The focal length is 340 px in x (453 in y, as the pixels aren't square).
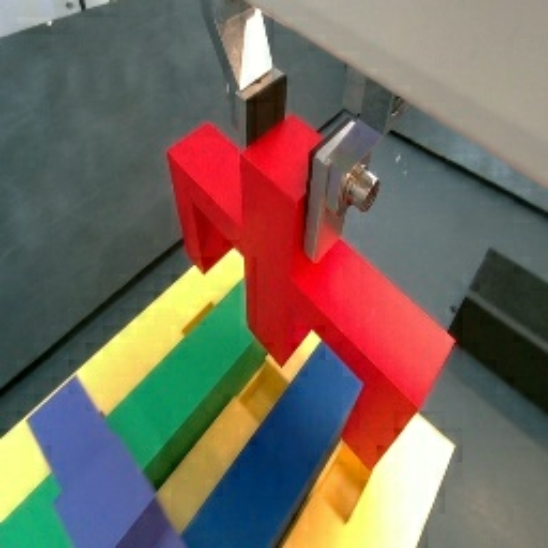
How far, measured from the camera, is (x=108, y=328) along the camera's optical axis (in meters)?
0.338

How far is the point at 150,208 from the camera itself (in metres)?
0.375

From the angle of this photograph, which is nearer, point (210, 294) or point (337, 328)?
point (337, 328)

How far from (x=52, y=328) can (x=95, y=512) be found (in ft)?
0.758

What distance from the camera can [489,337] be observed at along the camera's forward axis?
0.304 m

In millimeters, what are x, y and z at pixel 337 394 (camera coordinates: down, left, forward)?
(57, -45, 215)

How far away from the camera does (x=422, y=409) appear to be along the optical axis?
0.297 m

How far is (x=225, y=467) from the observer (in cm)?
21.6

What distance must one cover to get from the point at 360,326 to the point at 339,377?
96mm

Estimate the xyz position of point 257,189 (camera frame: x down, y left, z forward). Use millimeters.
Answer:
(-26, 4, 132)

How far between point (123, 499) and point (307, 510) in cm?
11.5

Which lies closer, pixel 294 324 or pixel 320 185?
pixel 320 185

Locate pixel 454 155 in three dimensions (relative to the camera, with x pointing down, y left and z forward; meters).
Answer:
(-0.135, -0.277, 0.492)

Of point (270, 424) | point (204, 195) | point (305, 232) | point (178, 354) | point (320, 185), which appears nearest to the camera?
point (320, 185)

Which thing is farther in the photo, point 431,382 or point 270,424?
point 270,424

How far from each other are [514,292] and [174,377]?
340 mm

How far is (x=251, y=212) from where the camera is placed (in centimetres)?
14.2

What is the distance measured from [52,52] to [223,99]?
189mm

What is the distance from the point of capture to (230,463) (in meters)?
0.218

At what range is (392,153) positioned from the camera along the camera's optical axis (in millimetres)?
516

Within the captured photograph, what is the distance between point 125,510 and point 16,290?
24.9cm

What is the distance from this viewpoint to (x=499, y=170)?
46.7 centimetres

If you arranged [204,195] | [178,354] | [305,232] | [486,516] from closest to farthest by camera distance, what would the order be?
1. [305,232]
2. [204,195]
3. [178,354]
4. [486,516]
